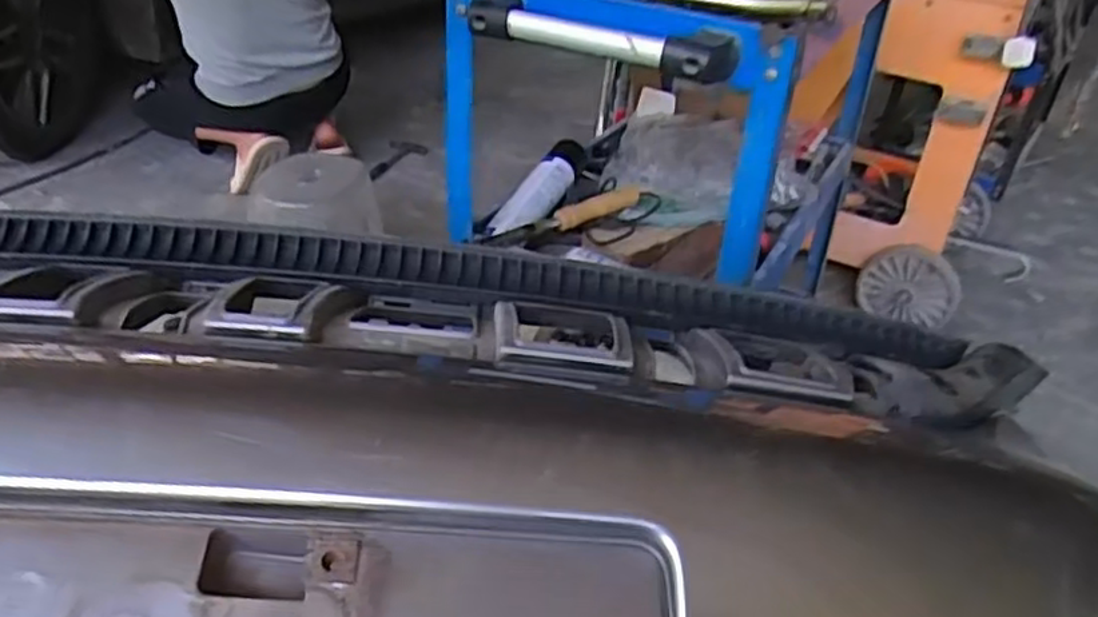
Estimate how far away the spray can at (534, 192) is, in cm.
108.5
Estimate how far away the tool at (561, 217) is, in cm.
102.2
